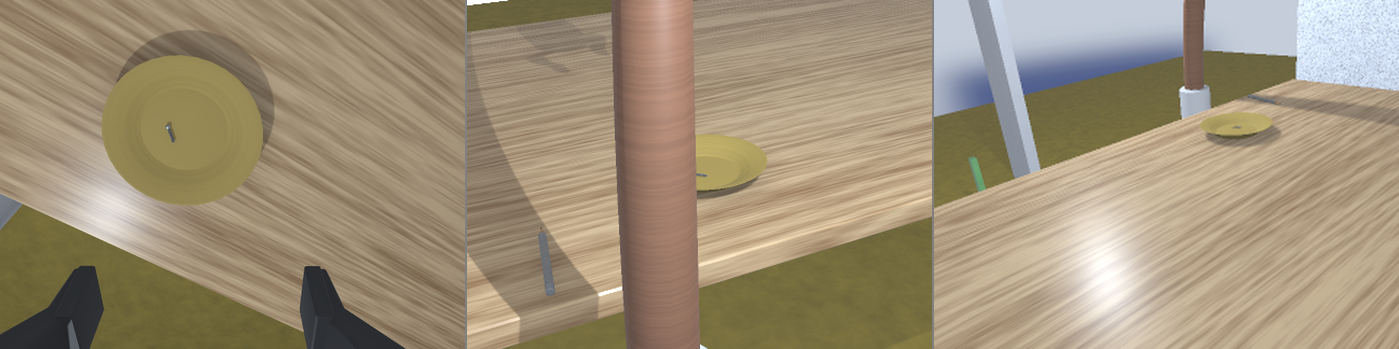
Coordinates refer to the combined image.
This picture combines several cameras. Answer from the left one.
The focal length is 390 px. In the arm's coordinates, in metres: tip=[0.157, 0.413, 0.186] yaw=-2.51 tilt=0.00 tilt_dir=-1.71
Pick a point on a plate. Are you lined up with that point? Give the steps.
Plate: at (198, 129)
Where the gripper would land: (220, 78)
Error right in the image ≈ -0.024 m
Error up in the image ≈ -0.054 m
Image right, in the arm's axes = (cos(yaw), sin(yaw)) = (cos(-2.51), sin(-2.51)) = (-0.807, -0.590)
Image up, in the arm's axes = (-sin(yaw), cos(yaw)) = (0.590, -0.807)
Move = error right * image right + error up * image up = -0.024 * (-0.807, -0.590) + (-0.054) * (0.590, -0.807) = (-0.012, 0.058) m
Target = tip + move = (0.157, 0.413) + (-0.012, 0.058) = (0.145, 0.471) m
Distance to move = sqrt((-0.012)^2 + 0.058^2) = 0.059 m
Lined up (within 0.02 m)? 0.059 >= 0.02, so no
